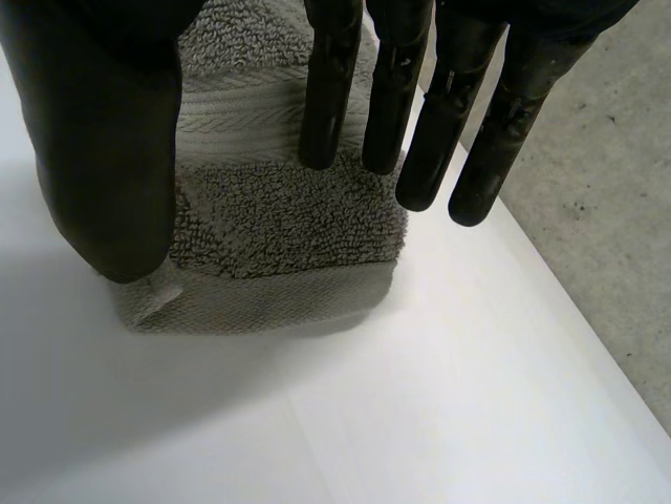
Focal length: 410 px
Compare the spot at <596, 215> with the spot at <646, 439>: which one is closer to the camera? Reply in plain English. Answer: Looks like the spot at <646, 439>.
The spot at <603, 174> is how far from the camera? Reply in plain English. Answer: Roughly 0.528 m from the viewpoint.
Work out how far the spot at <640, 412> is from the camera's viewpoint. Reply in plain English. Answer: It's 0.469 m away.
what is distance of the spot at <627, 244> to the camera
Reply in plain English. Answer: About 0.516 m from the camera.
